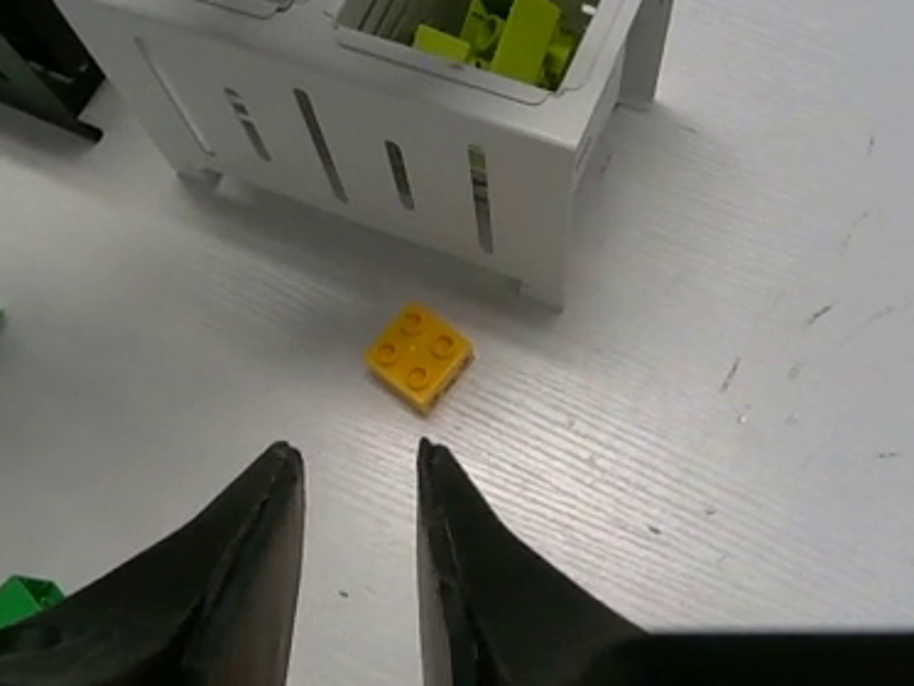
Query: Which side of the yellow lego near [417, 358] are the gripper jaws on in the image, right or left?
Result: left
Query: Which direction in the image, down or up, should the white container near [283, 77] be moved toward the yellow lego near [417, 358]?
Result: down
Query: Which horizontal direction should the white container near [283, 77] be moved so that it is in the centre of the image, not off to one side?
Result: right
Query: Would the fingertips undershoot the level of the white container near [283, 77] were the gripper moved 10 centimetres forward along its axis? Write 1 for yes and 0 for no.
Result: 1
